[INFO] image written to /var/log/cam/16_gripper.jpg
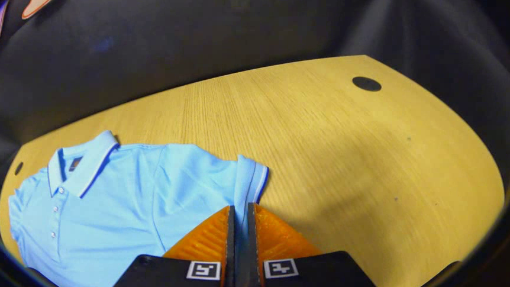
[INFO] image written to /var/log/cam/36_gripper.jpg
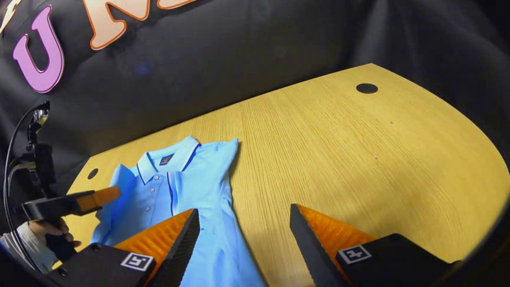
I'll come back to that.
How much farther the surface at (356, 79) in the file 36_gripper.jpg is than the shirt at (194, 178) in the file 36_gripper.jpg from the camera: four inches.
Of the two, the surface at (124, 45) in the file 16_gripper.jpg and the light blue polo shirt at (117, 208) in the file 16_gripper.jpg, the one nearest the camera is the light blue polo shirt at (117, 208) in the file 16_gripper.jpg.
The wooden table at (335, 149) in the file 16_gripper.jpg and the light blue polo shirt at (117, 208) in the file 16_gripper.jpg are ten inches apart.
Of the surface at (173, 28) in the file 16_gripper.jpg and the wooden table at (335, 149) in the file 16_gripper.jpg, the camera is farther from the surface at (173, 28) in the file 16_gripper.jpg.
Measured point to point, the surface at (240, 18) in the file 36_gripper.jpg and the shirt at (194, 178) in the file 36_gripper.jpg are sixteen inches apart.
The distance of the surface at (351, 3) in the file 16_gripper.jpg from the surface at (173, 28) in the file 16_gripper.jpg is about sixteen inches.
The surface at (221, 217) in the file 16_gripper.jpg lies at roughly five inches from the camera.
